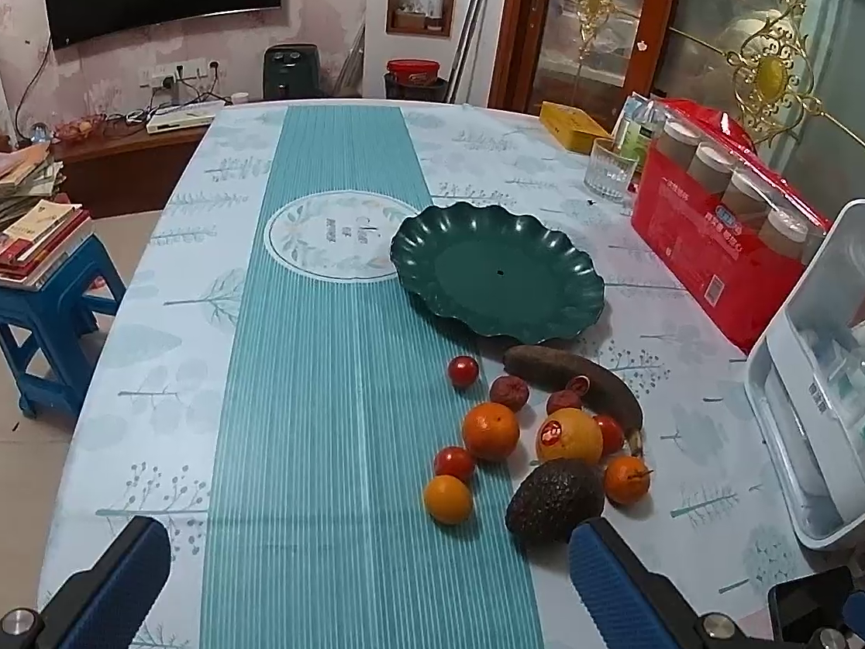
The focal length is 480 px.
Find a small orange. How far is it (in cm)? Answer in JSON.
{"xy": [489, 429], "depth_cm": 34.7}
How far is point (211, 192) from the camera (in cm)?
61.2
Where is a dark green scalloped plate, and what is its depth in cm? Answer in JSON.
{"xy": [489, 268], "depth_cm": 51.6}
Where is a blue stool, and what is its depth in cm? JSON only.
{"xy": [58, 311], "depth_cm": 95.0}
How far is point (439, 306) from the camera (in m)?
0.452
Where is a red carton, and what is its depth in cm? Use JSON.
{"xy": [739, 279], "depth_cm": 43.6}
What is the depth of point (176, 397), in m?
0.391
